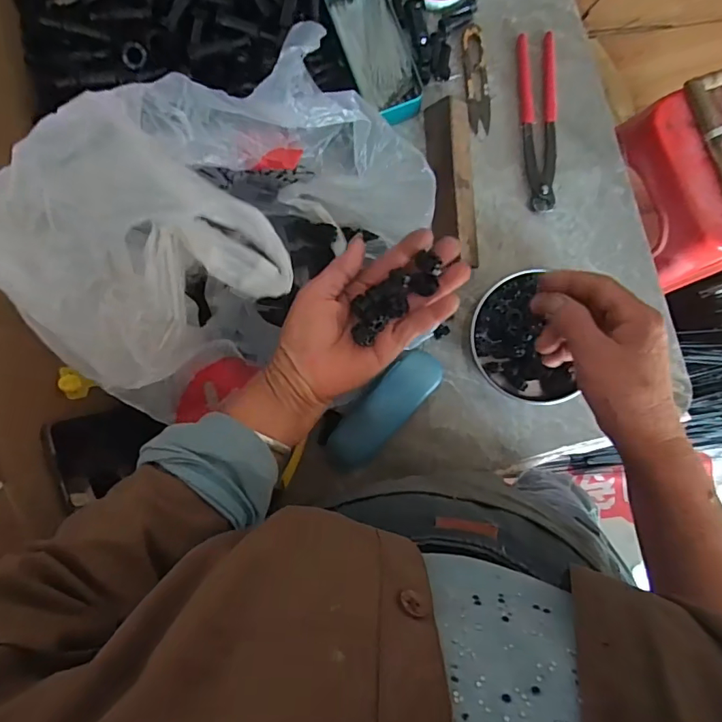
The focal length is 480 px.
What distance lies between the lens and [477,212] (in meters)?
0.56

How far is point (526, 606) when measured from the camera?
22.9 centimetres

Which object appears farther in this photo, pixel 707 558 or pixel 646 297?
pixel 646 297

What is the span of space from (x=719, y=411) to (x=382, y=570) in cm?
140.0

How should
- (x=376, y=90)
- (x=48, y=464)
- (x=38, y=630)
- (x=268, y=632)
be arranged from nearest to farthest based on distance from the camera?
(x=268, y=632) < (x=38, y=630) < (x=48, y=464) < (x=376, y=90)

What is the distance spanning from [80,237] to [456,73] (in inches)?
20.06

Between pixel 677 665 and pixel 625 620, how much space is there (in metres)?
0.02

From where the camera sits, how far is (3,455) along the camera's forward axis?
35.9cm

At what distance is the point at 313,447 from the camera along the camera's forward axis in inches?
21.27

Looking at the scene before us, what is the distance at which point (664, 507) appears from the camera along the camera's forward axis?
0.30 metres

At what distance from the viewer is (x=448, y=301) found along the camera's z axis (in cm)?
36.7

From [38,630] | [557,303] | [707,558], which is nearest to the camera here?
[38,630]

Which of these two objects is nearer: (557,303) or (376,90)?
(557,303)

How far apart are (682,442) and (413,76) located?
17.88 inches

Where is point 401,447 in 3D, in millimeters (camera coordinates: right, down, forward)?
(46, 98, 547)

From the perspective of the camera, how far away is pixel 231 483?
31.3 cm

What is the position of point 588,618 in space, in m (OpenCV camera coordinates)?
(0.097, 0.110, 0.207)

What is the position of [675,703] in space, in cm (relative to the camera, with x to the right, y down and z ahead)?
(10.7, 11.7, 16.5)

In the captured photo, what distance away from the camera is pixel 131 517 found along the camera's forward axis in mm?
281

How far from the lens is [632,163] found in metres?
0.96

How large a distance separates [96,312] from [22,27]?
0.58 metres

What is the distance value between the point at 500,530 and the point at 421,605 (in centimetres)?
13.3

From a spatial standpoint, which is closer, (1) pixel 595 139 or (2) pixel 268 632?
(2) pixel 268 632
